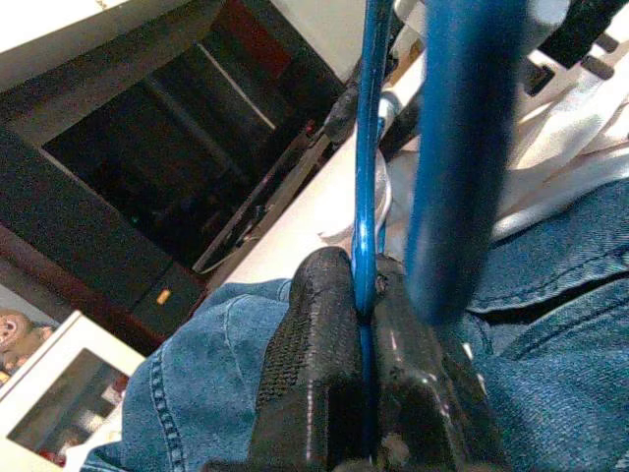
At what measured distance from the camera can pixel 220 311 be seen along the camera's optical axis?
0.226 meters

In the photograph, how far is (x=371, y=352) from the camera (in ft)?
0.233

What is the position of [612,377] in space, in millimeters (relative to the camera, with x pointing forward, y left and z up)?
(98, -72, -34)

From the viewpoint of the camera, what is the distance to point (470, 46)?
0.180 feet

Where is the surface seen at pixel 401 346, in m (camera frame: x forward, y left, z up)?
(0.063, -0.013, -0.017)

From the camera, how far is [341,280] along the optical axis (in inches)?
3.08

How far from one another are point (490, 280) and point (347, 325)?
0.459ft

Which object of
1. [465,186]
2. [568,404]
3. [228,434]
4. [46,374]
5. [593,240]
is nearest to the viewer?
[465,186]

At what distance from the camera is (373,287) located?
0.080m

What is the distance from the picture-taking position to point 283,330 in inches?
2.79

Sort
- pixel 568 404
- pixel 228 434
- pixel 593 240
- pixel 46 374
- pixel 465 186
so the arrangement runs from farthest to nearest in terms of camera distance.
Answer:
pixel 46 374 → pixel 228 434 → pixel 593 240 → pixel 568 404 → pixel 465 186

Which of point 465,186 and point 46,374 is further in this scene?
point 46,374

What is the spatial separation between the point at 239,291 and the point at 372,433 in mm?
243

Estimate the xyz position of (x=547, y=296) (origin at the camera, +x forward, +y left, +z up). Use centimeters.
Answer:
(14.4, -8.3, -2.2)

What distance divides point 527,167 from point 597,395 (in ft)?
0.493

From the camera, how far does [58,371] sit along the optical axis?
1052mm

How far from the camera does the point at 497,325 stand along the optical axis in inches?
6.64

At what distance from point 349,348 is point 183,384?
0.594ft

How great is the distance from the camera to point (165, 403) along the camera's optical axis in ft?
0.704

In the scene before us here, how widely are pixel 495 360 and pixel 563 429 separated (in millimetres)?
27

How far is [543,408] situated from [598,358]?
2.4 cm

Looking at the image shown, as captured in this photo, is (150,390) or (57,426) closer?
(150,390)

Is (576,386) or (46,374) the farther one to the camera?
(46,374)
